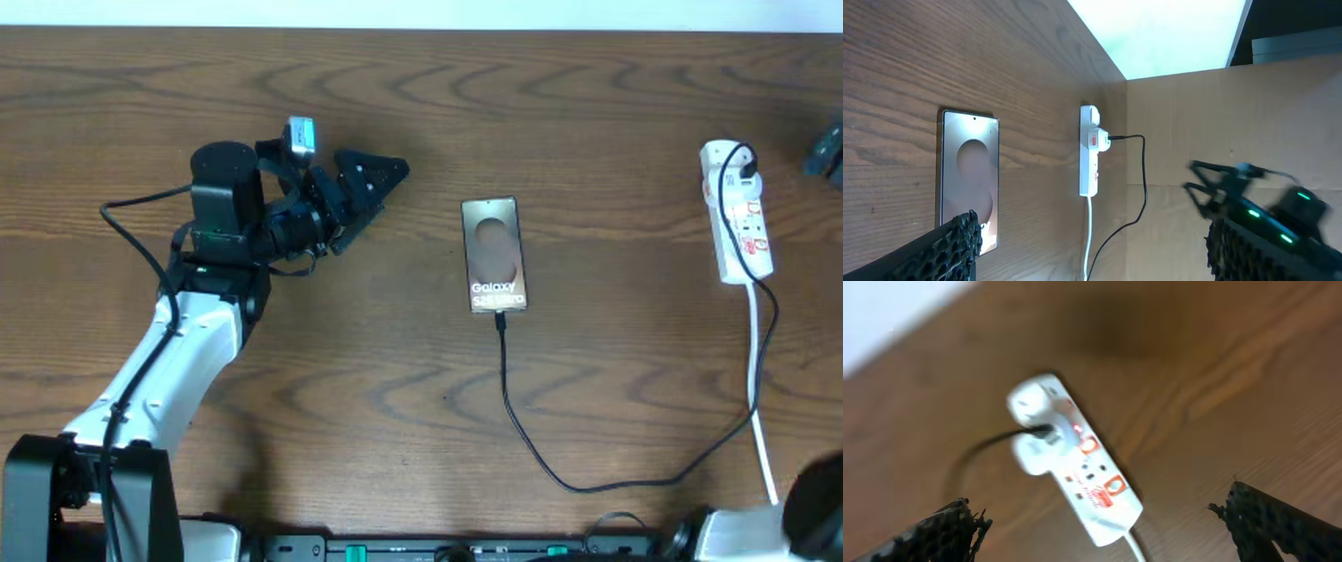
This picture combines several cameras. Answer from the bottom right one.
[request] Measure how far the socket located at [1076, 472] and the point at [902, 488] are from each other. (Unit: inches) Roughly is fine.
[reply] 10 in
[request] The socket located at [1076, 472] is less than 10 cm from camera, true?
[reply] no
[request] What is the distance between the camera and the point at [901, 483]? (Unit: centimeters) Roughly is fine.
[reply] 35 cm
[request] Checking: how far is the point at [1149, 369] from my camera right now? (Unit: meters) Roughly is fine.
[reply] 0.31 m
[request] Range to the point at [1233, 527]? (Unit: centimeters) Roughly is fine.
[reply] 8 cm
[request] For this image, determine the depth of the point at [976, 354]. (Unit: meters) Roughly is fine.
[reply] 0.36 m
